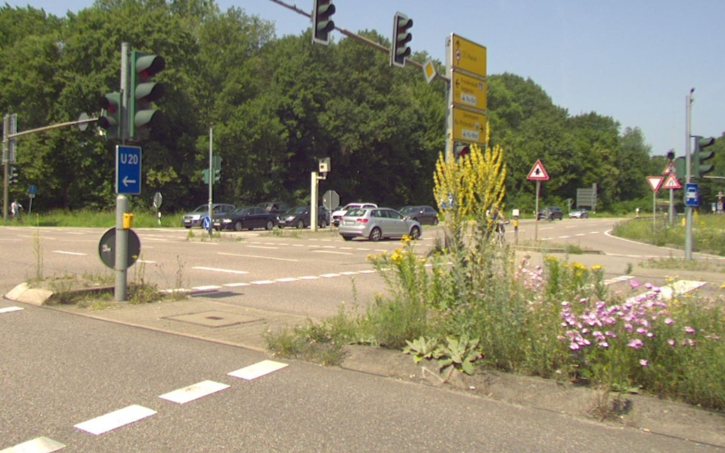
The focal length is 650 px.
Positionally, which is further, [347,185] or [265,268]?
[347,185]

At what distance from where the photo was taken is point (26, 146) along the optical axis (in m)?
43.8

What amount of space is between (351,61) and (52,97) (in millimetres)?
27770

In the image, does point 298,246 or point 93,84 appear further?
point 93,84

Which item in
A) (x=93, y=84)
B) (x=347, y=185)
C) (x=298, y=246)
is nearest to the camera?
(x=298, y=246)

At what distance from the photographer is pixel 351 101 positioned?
203ft

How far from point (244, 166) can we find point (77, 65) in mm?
19213

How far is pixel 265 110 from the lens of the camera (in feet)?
166

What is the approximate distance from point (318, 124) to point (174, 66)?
14.6 metres

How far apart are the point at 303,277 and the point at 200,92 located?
1865 inches

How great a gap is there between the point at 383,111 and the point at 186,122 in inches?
861

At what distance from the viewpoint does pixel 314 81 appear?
58.2 m

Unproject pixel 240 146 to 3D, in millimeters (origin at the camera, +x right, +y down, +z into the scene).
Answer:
(-9248, -5937, 48543)

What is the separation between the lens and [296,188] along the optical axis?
64.0 m

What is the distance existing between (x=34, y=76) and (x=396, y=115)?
32.4 m

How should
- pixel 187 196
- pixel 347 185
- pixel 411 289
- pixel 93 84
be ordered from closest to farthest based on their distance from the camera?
pixel 411 289 < pixel 93 84 < pixel 187 196 < pixel 347 185

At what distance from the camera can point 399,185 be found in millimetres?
76816

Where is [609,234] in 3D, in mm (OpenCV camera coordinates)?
(13335, 325, 38351)

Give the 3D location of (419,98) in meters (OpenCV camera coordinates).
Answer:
(6.40, -14.21, 74.68)

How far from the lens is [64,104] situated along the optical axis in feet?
143

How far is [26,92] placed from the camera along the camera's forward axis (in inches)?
1855

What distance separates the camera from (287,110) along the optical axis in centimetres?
5870

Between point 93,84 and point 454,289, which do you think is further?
point 93,84
